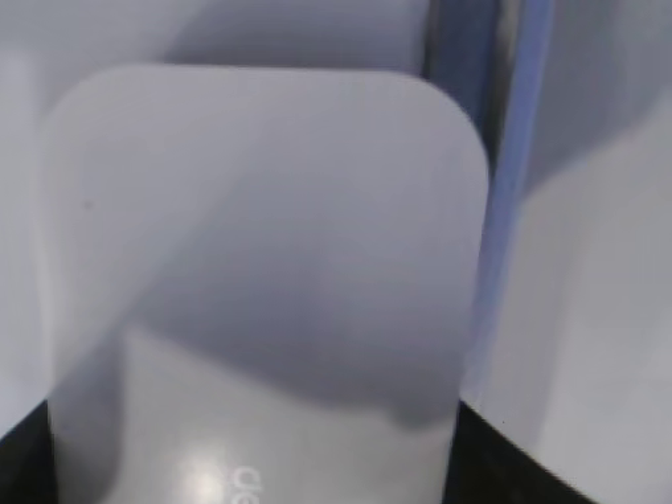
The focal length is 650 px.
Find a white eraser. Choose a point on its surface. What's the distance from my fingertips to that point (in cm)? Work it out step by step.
Where the fingertips would meet: pixel (245, 429), depth ≈ 12.1 cm
White eraser: pixel (262, 263), depth ≈ 9.0 cm
Forward = object depth - fingertip depth = 9.0 - 12.1 = -3.1 cm
Right of the fingertips ≈ 0.3 cm
Down from the fingertips ≈ -3.0 cm
Straight-line distance = √(forward² + right² + down²) = √((-3.1)² + 0.3² + (-3.0)²) = 4.3 cm
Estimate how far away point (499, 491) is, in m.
0.083
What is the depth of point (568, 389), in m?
0.154
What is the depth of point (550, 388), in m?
0.155
